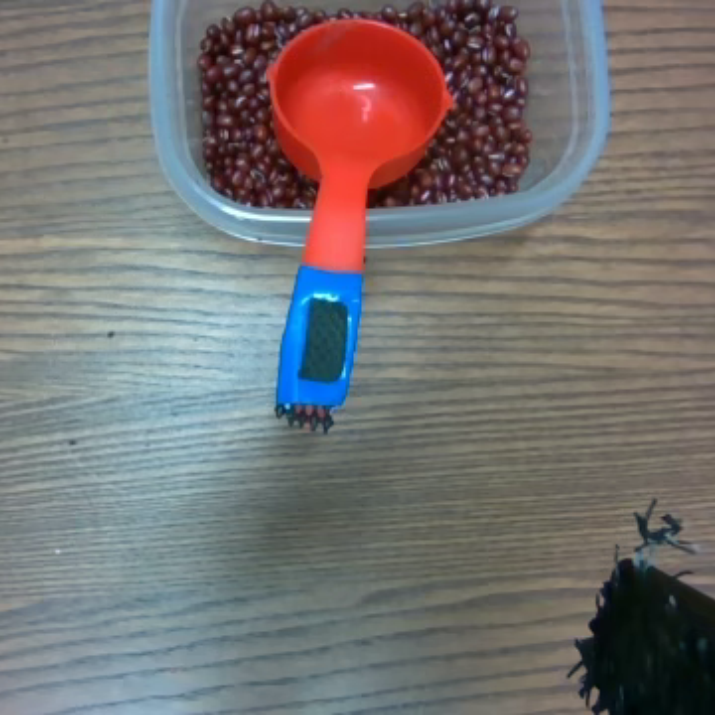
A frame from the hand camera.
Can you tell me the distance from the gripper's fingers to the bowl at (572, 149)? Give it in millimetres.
roughly 199mm
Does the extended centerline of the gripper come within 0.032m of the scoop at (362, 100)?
no
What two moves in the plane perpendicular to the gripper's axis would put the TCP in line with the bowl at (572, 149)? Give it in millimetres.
Shift 99mm right and 43mm up.
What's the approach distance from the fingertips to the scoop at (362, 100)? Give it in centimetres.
Estimated 20.8cm.
